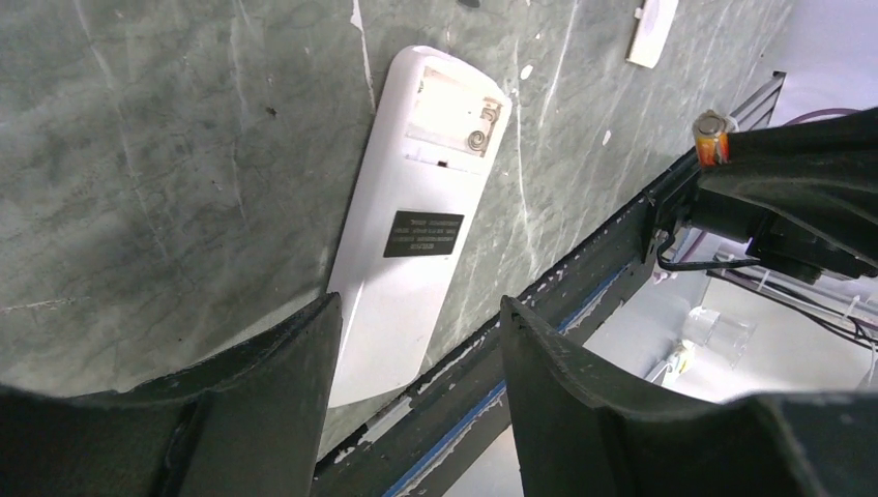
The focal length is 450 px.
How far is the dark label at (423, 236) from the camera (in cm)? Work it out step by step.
Physical size: about 1.6 cm
Endpoints: (423, 212), (423, 255)
Apparent size = 255 - 212 = 43 px
Distance = focal length * physical size / apparent size = 450 * 1.6 / 43 = 16.7 cm
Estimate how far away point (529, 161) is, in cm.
22.7
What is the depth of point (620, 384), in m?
0.076
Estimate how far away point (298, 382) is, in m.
0.104
